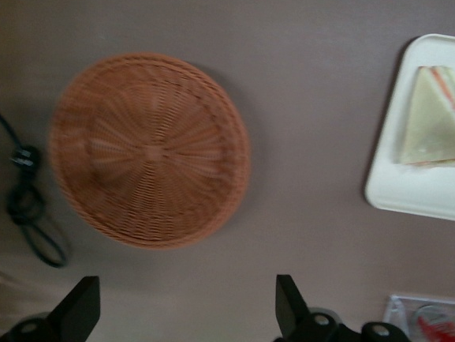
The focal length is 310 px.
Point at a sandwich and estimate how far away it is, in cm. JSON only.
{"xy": [438, 121], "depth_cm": 45.6}
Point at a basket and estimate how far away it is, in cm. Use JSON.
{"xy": [150, 148], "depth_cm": 48.4}
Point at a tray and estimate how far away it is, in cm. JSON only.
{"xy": [426, 192], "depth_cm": 48.5}
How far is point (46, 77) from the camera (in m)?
0.474
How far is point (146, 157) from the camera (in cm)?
48.8
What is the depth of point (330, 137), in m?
0.474
